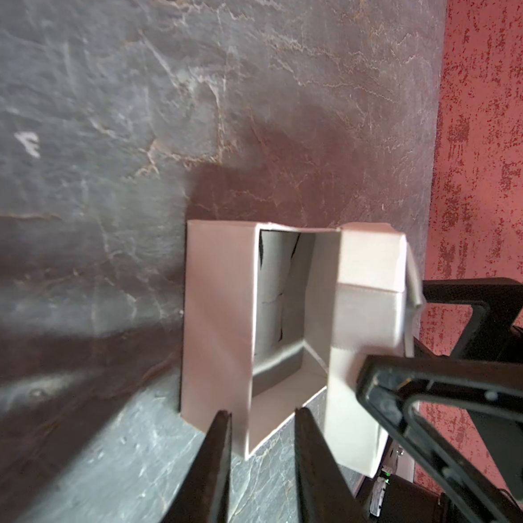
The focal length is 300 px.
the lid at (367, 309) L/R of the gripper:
Right
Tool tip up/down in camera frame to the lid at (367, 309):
Up
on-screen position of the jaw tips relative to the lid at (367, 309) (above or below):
Below
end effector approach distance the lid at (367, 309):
0.013 m
